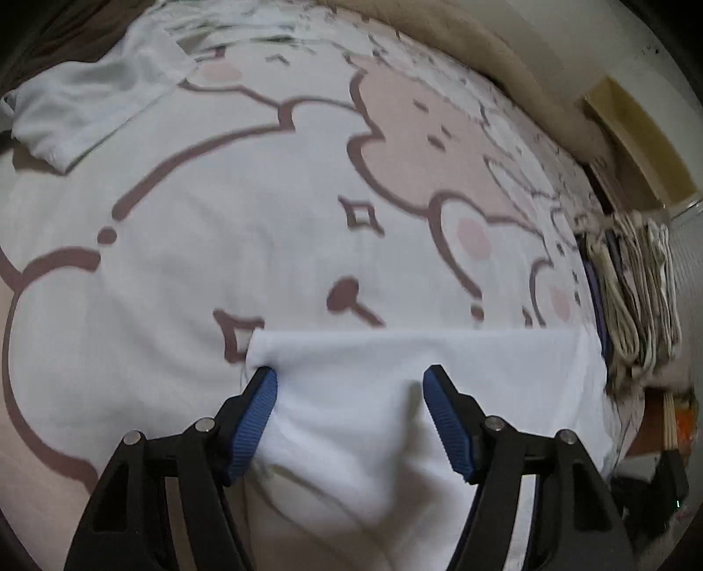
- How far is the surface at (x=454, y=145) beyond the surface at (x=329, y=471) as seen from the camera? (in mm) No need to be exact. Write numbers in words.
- One hundred sixty-three millimetres
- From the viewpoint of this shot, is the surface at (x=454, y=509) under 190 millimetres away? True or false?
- True
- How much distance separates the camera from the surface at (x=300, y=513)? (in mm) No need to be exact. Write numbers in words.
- Ninety-two millimetres
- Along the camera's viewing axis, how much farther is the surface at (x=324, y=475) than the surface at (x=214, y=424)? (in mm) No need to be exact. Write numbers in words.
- Thirty-one millimetres
